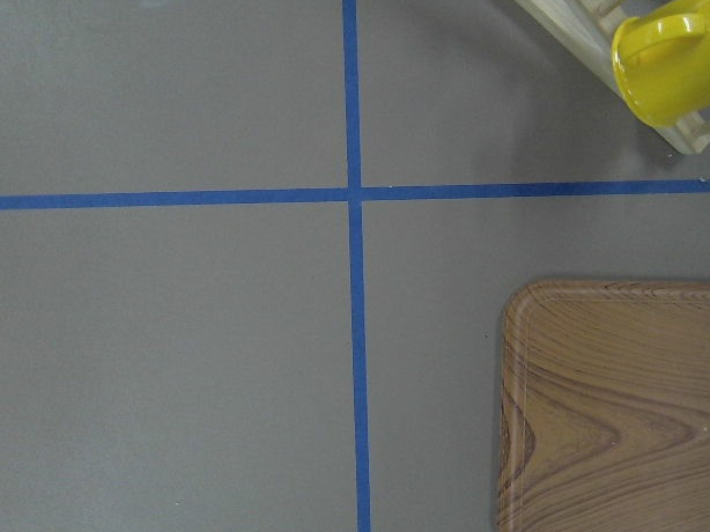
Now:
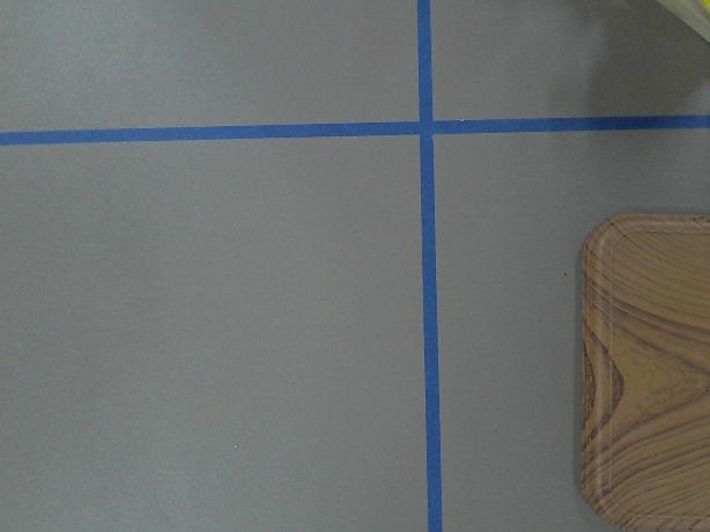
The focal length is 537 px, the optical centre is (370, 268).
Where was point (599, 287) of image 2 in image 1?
[516, 352]
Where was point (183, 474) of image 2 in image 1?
[128, 527]
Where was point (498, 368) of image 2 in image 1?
[423, 424]
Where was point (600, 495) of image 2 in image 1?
out of view
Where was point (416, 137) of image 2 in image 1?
[345, 203]
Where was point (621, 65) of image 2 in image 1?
[546, 131]
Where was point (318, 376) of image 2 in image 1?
[253, 435]
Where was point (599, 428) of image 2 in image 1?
[512, 480]
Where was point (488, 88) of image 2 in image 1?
[415, 154]
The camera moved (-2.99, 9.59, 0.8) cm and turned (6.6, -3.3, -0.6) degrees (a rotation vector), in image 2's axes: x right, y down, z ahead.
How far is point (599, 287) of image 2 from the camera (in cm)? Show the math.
In image 1: (516, 352)
Lens distortion: small
Without the rotation = (516, 352) rotated by (-6.6, 3.3, 0.6) degrees = (553, 421)
Parallax in y = 421 - 287 = 134 px
Pixels from centre = 421 - 268 = 153 px
Depth = (focal length * move down - pixels from centre * move ahead) / parallax = (537 * 9.59 - 153 * 0.8) / 134 = (5149.83 - 122.4) / 134 = 5027.43 / 134 = 37.5 cm
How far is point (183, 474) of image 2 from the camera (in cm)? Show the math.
In image 1: (128, 527)
Lens distortion: small
Without the rotation = (128, 527) rotated by (-6.6, 3.3, 0.6) degrees = (147, 598)
Parallax in y = 598 - 474 = 124 px
Pixels from centre = 598 - 268 = 330 px
Depth = (focal length * move down - pixels from centre * move ahead) / parallax = (537 * 9.59 - 330 * 0.8) / 124 = (5149.83 - 264) / 124 = 4885.83 / 124 = 39.4 cm
